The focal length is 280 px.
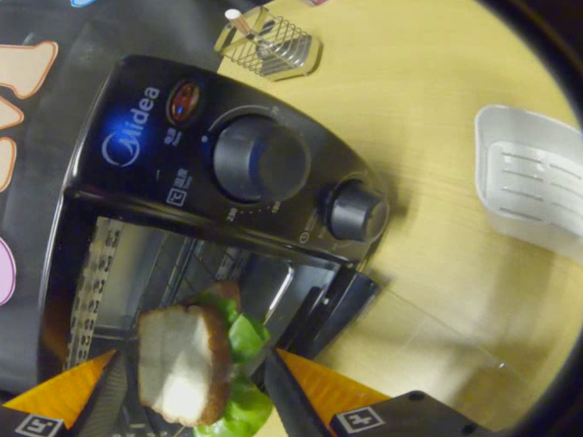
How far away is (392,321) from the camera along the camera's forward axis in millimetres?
180

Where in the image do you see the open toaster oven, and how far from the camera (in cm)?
(189, 181), 9.1 cm

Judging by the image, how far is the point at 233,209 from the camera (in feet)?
0.350

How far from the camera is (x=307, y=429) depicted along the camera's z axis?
2.82 inches

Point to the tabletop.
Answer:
[412, 95]

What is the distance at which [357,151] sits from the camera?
24.4cm

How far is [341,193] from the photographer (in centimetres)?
14.7

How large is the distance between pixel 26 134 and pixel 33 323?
0.553 m

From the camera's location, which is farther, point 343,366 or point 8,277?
point 8,277

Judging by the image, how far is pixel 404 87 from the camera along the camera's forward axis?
220 mm

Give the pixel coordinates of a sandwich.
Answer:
(189, 366)

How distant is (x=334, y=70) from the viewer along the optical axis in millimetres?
285

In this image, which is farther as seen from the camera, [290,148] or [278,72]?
[278,72]

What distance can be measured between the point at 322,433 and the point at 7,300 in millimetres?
765

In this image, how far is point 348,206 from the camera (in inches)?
5.62

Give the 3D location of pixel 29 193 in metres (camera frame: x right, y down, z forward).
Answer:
(-0.501, -0.076, 0.378)

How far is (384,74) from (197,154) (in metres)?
0.243

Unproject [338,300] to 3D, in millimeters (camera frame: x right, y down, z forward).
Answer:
(35, 62, 185)

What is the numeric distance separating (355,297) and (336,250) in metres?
0.045

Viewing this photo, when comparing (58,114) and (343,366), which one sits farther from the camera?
(58,114)
